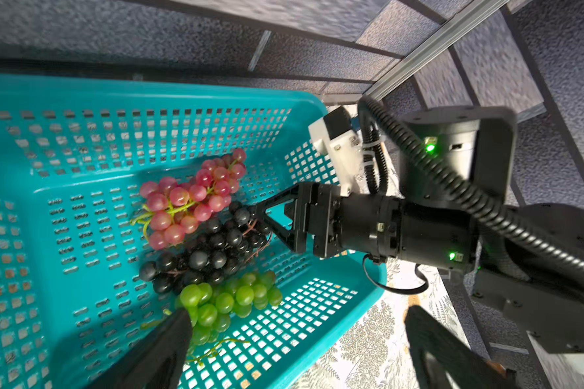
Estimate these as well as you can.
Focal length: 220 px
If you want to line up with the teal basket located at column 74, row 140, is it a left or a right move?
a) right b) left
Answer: b
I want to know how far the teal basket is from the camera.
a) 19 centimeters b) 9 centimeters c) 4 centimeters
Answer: a
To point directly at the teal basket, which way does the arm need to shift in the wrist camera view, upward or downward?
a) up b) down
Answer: a
